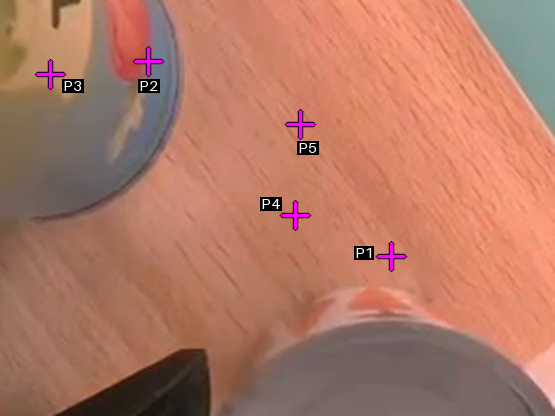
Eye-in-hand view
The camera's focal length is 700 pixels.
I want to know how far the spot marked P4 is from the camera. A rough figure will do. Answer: 17 cm.
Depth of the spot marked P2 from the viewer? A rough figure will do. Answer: 14 cm.
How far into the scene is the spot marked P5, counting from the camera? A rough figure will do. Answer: 17 cm.
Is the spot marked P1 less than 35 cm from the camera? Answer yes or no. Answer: Yes.
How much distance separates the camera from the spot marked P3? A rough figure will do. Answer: 10 cm.
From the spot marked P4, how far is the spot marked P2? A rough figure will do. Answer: 5 cm.
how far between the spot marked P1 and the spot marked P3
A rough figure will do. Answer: 9 cm.
